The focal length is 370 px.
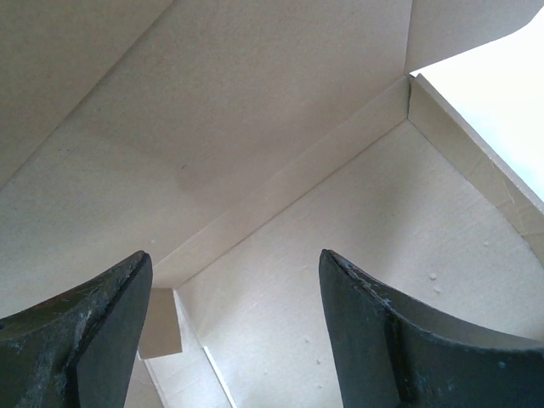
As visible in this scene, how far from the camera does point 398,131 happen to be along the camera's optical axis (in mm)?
280

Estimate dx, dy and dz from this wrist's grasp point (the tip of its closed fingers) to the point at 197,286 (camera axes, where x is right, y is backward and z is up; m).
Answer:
(-0.054, -0.185, -0.054)

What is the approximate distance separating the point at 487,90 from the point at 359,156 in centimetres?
9.4

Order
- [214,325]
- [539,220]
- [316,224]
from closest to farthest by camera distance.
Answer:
[539,220]
[316,224]
[214,325]

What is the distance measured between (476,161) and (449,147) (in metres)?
0.02

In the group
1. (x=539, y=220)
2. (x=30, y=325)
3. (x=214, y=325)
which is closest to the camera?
(x=30, y=325)

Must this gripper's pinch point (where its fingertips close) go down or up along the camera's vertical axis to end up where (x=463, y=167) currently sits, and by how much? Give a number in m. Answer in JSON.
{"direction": "up", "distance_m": 0.046}

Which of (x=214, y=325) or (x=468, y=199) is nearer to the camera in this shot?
(x=468, y=199)

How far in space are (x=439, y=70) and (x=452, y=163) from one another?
6.8 cm

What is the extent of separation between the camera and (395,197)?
10.89 inches

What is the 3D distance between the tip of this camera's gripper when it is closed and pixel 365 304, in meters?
0.06

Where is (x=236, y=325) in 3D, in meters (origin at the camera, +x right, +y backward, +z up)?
(-0.031, -0.315, -0.105)

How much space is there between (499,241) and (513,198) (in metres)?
0.03

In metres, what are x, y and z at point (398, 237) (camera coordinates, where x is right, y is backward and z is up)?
(0.091, -0.273, -0.024)

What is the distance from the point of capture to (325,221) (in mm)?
294

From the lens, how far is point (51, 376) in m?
0.07

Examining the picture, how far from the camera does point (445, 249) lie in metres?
0.26

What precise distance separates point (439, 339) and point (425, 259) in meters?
0.21

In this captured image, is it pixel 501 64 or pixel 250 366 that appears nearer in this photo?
pixel 501 64

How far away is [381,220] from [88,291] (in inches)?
8.90

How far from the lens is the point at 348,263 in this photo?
12.7cm

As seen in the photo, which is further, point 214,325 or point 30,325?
point 214,325

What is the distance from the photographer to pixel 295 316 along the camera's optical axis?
29.7cm

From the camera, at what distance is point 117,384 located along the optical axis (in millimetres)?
105

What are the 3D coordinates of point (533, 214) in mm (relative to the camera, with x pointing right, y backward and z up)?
(166, -244, -7)

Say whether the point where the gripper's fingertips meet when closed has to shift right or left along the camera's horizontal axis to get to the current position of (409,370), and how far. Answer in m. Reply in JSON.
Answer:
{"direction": "right", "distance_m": 0.042}

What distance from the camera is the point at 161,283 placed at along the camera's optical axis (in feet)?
1.03
